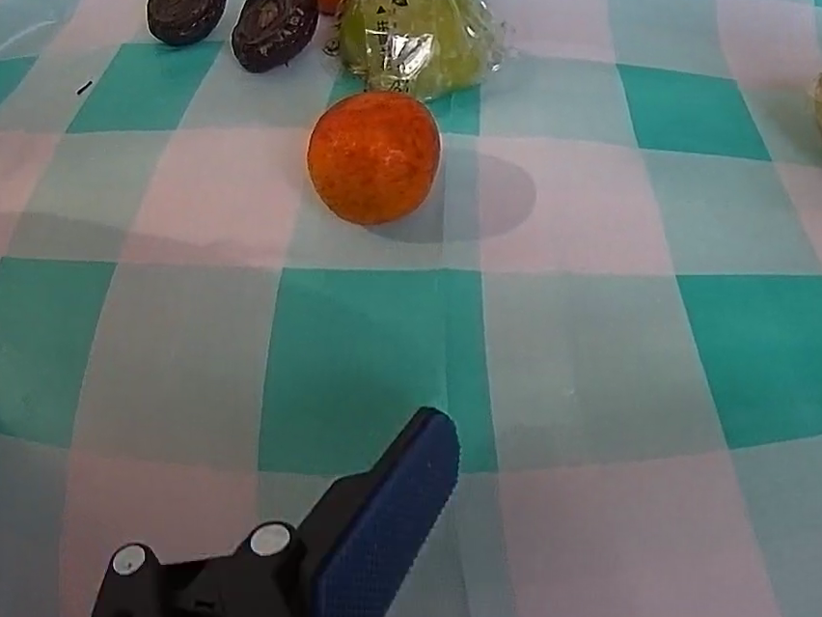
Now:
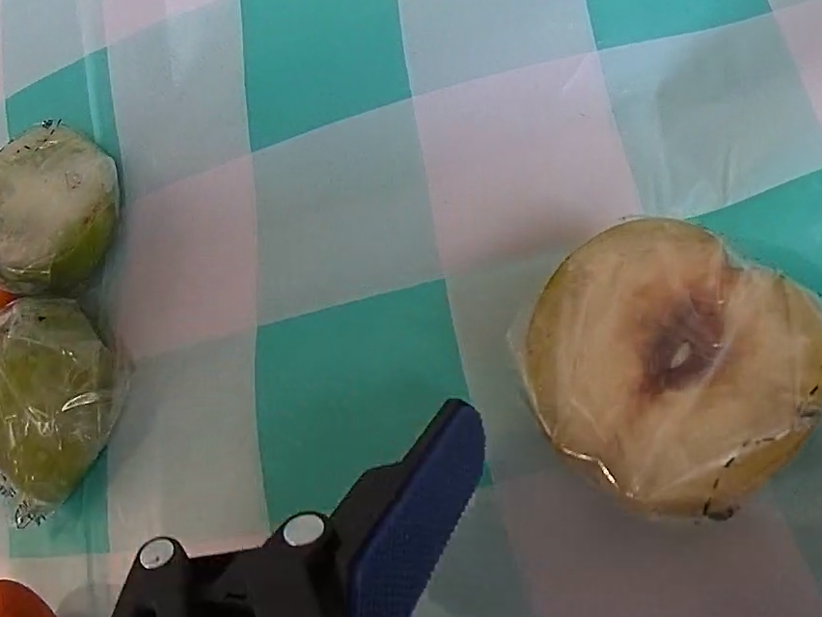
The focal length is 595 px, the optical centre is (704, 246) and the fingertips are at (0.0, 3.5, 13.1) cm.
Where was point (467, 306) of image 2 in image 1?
[751, 97]
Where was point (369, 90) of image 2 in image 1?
out of view
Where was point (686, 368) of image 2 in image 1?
out of view
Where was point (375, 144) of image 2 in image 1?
[689, 8]
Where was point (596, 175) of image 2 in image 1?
[810, 64]
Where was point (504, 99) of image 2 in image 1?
[765, 12]
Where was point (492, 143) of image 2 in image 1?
[757, 31]
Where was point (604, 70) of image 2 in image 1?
[816, 17]
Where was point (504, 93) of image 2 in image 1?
[764, 10]
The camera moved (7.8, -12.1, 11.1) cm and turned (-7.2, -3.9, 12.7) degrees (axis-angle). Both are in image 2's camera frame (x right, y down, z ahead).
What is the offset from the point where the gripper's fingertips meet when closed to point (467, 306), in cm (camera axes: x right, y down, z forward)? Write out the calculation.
Same point in image 1: (751, 97)
Lens distortion: small
With the camera's turn undone = (751, 97) rotated by (7.2, 3.9, -12.7) degrees = (750, 2)
Parallax in y = 2 − 306 = -304 px
Pixels from centre = 2 − 246 = -244 px
Depth = (focal length × move down − pixels from centre × move ahead) ÷ parallax = (595 × (-12.1) − (-244) × 11.1) ÷ (-304) = (-7199.5 − (-2708.4)) ÷ (-304) = -4491.1 ÷ (-304) = 14.8 cm
Right of the camera ≈ -6.3 cm
Down from the camera ≈ 1.6 cm
From the fingertips = (right, down, depth) − fingertips = (-6.3, 1.6, 14.8) − (0.0, 3.5, 13.1) = (-6.3, -1.9, 1.7) cm
Between the fingers? no
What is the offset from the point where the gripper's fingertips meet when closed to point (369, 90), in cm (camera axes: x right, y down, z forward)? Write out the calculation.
Same point in image 1: out of view, so can't triangulate
Depth ≈ 15.3 cm
Right of the camera ≈ -10.0 cm
Down from the camera ≈ -4.7 cm
From the fingertips = (right, down, depth) − fingertips = (-10.0, -4.7, 15.3) − (0.0, 3.5, 13.1) = (-10.0, -8.2, 2.2) cm
Between the fingers? no
